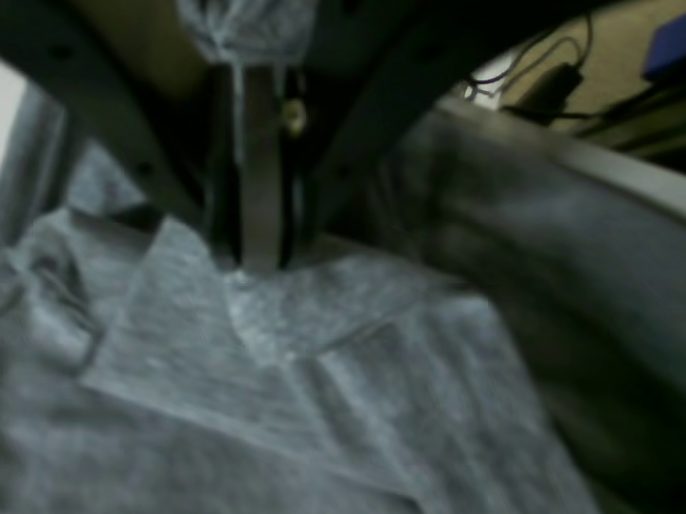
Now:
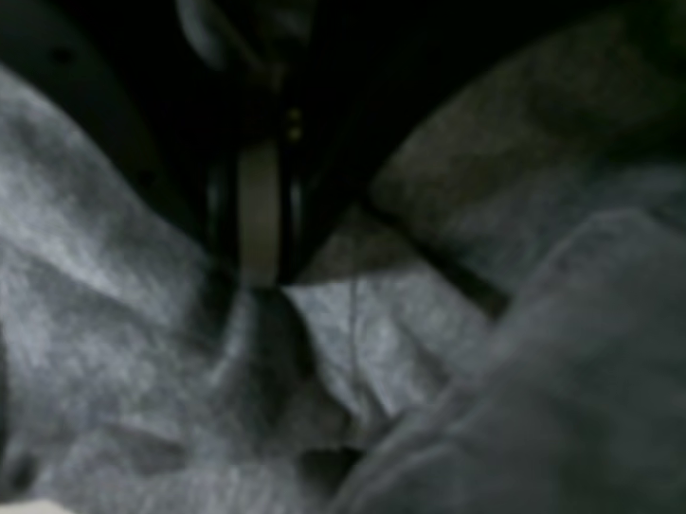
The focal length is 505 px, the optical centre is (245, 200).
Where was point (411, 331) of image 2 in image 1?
out of view
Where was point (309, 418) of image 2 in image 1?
out of view
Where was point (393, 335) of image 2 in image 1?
out of view
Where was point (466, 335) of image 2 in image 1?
out of view
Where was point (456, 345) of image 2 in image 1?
out of view
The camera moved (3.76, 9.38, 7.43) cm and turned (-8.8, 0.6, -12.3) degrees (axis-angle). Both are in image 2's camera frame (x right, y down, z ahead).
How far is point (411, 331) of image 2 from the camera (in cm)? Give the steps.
Match in image 1: out of view, so can't triangulate
Estimated depth ≈ 10.9 cm
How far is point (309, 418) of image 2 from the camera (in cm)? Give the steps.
Match in image 1: out of view, so can't triangulate
Estimated depth ≈ 11.2 cm
